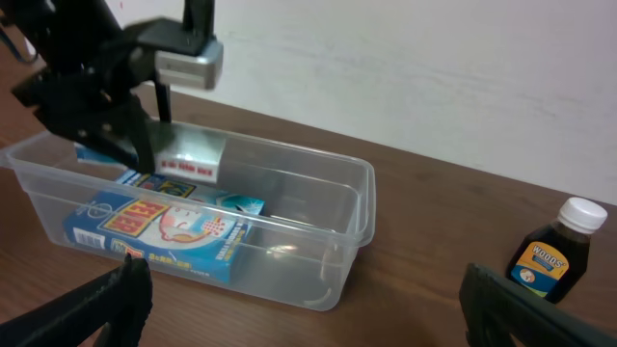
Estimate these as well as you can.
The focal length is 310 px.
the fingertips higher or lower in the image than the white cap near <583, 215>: Lower.
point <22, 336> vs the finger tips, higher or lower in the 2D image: Lower.
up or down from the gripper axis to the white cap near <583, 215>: Down.
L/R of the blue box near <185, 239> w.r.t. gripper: Left.
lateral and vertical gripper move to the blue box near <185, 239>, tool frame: Left by 10.5 centimeters / down by 9.4 centimeters.
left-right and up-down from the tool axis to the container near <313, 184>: Right by 0.7 centimeters / down by 8.7 centimeters.
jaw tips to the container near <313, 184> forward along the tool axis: 24.2 centimeters.
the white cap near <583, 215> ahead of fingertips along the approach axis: 15.7 centimeters.
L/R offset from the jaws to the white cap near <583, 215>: Right by 23.8 centimeters.
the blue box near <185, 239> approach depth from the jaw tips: 14.9 centimeters.
